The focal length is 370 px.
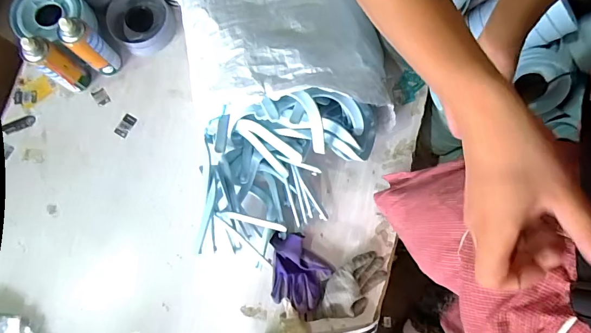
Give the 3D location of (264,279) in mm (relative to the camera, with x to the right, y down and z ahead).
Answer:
(-66, 242, 801)

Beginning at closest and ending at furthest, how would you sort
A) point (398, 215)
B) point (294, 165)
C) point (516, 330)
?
point (516, 330)
point (398, 215)
point (294, 165)

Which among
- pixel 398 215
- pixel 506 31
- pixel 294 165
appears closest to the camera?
pixel 506 31

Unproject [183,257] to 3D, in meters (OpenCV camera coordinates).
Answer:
(-0.247, 0.202, 0.824)

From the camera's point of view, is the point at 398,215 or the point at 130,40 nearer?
the point at 398,215

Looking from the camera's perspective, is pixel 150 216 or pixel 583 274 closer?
pixel 583 274

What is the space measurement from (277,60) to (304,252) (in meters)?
0.400

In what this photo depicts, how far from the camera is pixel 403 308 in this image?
1246 millimetres

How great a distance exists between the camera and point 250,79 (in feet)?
2.084

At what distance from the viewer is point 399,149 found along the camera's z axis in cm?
84.3

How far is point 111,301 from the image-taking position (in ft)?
2.642

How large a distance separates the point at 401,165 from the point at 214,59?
0.460 m

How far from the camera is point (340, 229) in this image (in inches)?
32.55

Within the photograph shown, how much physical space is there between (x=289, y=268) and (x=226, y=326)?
18.1 cm

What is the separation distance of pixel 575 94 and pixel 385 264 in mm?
570

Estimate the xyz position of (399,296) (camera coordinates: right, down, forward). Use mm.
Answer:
(351, 440, 1259)

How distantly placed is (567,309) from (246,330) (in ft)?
2.070

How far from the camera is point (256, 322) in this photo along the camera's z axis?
78.6 centimetres

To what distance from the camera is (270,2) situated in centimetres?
68.8

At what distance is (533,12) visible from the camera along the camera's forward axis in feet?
1.163

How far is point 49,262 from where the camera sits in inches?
32.40

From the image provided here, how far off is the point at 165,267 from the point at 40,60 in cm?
49.8
